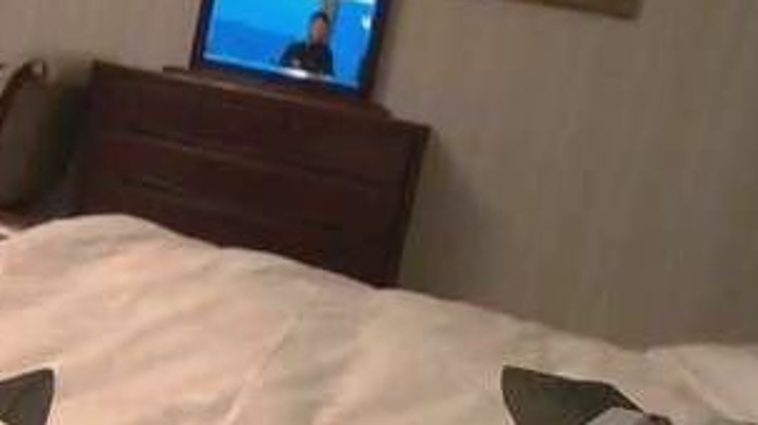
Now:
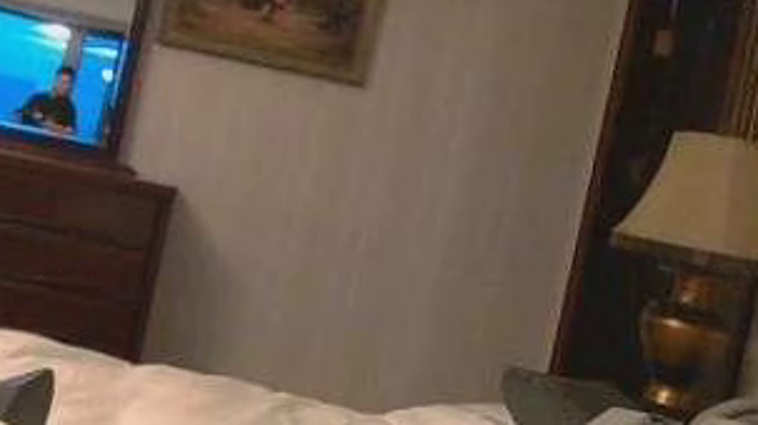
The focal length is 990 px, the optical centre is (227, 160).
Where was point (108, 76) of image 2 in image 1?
[367, 22]
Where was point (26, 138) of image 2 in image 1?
[281, 80]
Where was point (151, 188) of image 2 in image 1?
[404, 127]
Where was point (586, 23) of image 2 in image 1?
out of view
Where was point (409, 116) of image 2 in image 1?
[685, 48]
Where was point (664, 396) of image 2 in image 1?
out of view
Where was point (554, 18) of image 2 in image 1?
out of view
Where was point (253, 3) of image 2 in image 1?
out of view
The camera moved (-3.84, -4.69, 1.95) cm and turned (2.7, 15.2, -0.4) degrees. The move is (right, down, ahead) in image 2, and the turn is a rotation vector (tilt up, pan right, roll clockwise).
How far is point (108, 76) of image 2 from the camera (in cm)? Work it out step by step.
In image 1: (367, 22)
Lens distortion: small
With the camera's turn undone = (367, 22) rotated by (-2.7, -15.2, 0.4) degrees = (103, 70)
Shift in y = 70 - 76 = -6 px, too small to triangulate
Depth ≈ 366.3 cm
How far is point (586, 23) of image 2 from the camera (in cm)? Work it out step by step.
In image 1: out of view, so can't triangulate
Depth ≈ 382.4 cm
